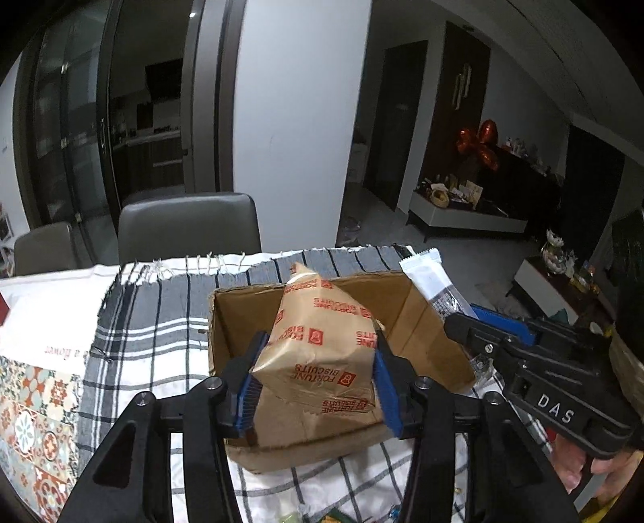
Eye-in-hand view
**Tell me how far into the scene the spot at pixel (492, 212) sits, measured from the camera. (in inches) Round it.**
90in

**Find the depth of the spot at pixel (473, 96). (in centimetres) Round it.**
165cm

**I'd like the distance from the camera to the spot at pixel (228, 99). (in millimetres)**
873mm

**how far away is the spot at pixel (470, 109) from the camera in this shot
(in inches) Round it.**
68in

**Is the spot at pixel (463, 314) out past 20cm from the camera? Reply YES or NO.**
NO

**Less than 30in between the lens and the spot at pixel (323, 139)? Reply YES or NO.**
NO

